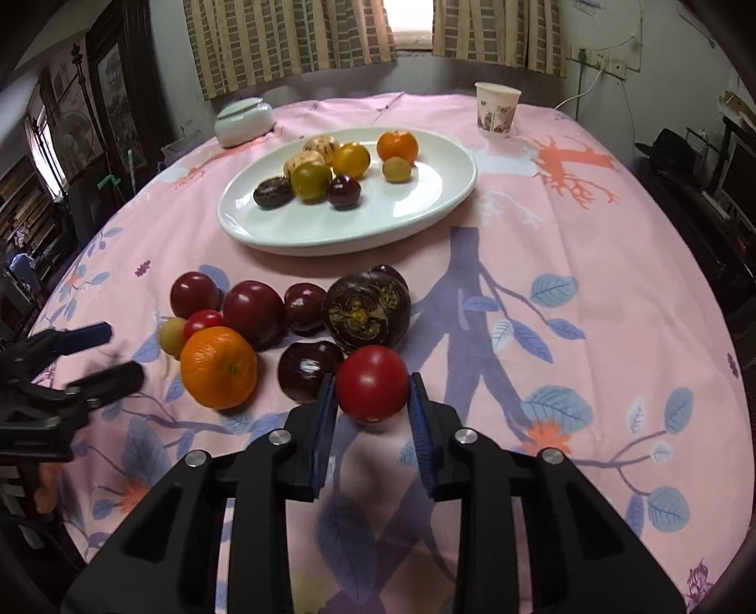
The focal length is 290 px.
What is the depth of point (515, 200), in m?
0.241
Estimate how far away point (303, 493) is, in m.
0.063
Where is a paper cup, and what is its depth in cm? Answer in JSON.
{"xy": [497, 101], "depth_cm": 31.5}
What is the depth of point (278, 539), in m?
0.043
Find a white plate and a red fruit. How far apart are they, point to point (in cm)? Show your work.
White plate: pixel (392, 212), depth ≈ 23.9 cm
Red fruit: pixel (373, 378), depth ≈ 11.5 cm
Gap across the image ≈ 11.2 cm
Depth gap = 23.9 − 11.5 = 12.4 cm
Total distance = √(gap across the image² + depth gap²) = √(11.2² + 12.4²) = 16.7 cm
